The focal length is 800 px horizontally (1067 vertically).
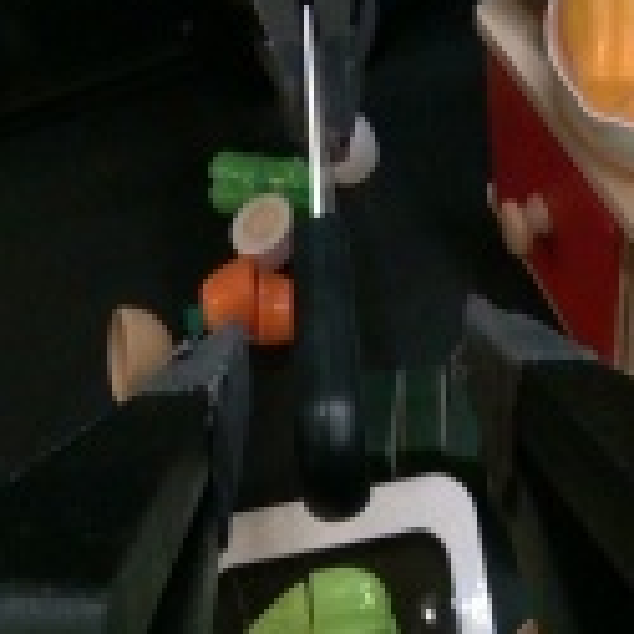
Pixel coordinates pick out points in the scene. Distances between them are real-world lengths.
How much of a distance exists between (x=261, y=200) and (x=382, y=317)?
0.300 feet

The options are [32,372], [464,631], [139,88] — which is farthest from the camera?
[139,88]

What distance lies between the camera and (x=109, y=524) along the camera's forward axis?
0.09 m

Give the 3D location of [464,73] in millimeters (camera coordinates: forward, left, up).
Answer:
(538, -100, 125)

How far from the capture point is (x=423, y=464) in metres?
0.36

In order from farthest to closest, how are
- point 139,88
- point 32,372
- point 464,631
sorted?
point 139,88 → point 32,372 → point 464,631

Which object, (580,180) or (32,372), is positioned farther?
(32,372)

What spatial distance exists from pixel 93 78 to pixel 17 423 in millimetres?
235

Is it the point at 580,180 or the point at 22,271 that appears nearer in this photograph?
the point at 580,180

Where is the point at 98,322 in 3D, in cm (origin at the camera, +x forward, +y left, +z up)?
(50.6, 13.8, -0.2)

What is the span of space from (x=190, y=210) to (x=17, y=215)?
0.14 m

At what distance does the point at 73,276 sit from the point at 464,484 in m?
0.29

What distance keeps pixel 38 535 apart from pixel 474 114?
466mm

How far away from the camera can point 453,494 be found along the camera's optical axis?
0.35 metres

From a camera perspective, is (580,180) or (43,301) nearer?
(580,180)

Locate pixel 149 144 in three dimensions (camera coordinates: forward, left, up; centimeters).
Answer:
(58.5, 12.4, 9.6)

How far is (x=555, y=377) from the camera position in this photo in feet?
0.37

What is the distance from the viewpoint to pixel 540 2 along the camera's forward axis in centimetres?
36.4

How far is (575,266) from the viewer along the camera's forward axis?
37.1 centimetres

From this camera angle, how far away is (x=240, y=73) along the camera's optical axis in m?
0.60

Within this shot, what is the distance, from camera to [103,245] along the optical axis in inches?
21.26

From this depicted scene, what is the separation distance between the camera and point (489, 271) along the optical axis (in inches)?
17.60

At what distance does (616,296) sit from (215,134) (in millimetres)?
319
